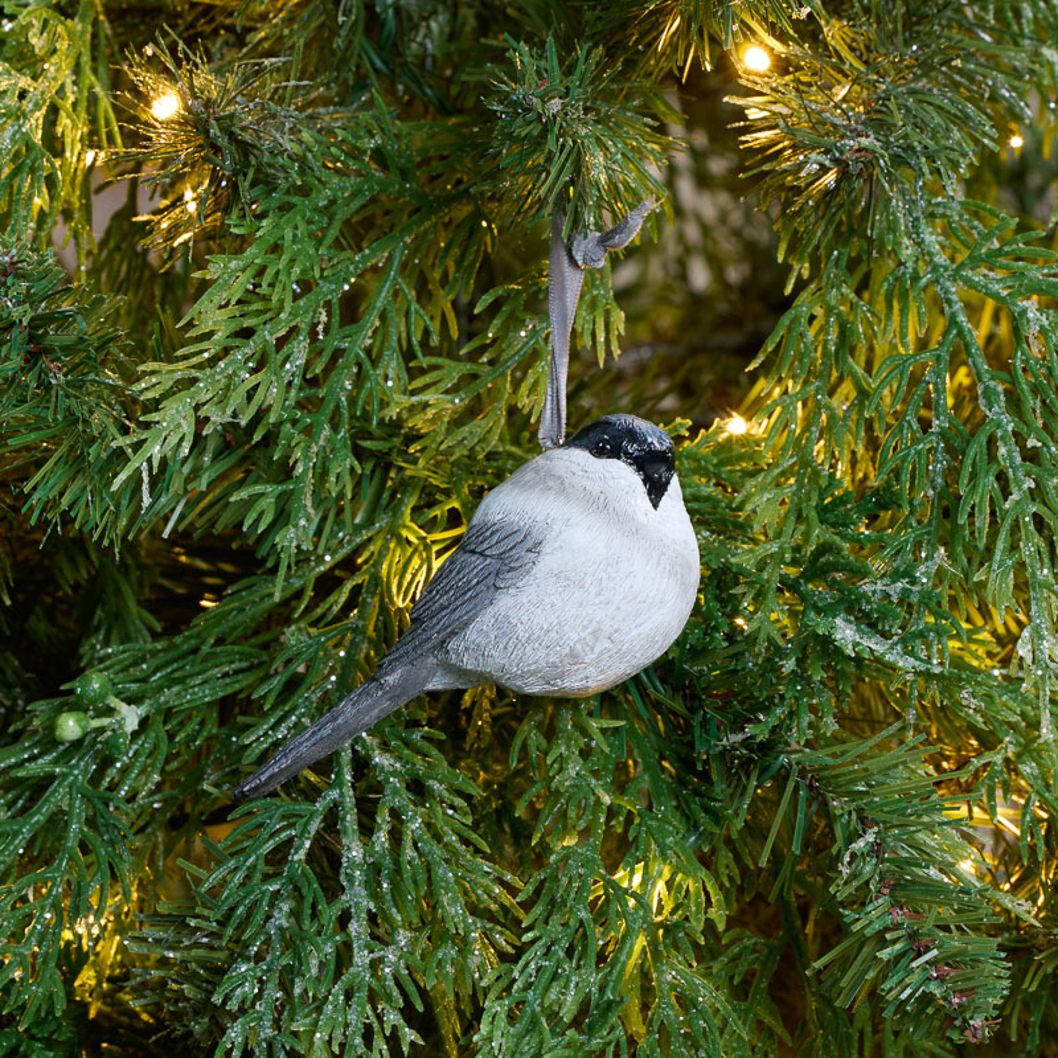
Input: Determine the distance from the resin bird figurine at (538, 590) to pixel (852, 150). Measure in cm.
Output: About 12.4 centimeters
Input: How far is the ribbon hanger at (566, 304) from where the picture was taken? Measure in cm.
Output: About 37.6 centimeters
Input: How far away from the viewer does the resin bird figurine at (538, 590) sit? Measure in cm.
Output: About 35.2 centimeters
